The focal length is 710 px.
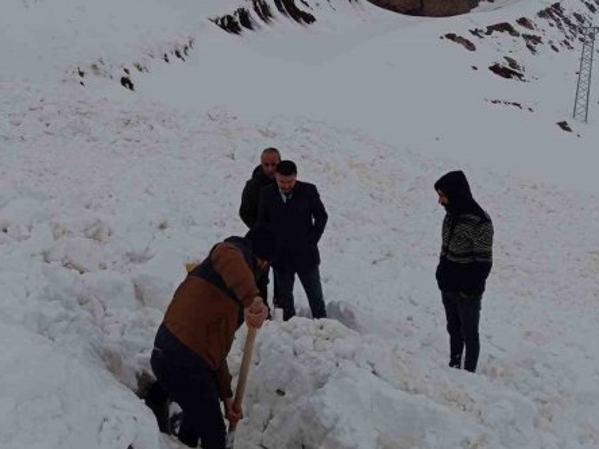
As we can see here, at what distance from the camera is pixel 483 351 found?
778 centimetres

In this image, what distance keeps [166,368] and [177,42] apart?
16415 mm

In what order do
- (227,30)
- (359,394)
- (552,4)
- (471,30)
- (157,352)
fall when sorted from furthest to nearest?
(552,4), (471,30), (227,30), (359,394), (157,352)

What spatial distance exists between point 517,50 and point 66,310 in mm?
35186

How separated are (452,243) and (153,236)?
324 centimetres

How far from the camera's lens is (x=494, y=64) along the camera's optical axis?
32.7 metres

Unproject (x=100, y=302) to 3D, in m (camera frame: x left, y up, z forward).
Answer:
(1.63, -0.64, 5.86)

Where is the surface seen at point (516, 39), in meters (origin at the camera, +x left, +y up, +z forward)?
(-11.53, 9.84, 37.96)

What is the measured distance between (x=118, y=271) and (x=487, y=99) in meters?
23.2

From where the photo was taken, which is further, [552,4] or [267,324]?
[552,4]

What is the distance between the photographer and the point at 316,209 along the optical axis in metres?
6.75

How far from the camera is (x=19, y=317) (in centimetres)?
488

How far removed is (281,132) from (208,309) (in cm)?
1074

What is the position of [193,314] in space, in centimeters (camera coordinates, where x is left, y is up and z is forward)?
(64, -54, 429)

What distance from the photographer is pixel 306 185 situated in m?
6.71

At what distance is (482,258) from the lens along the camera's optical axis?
6.43 metres

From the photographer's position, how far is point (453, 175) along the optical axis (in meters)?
6.39

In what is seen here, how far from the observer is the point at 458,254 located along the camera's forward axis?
651 cm

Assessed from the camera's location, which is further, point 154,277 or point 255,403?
point 154,277

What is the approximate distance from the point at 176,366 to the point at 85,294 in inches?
72.4

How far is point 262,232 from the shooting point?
14.9ft

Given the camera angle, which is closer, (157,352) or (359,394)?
(157,352)

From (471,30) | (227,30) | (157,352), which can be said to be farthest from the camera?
(471,30)
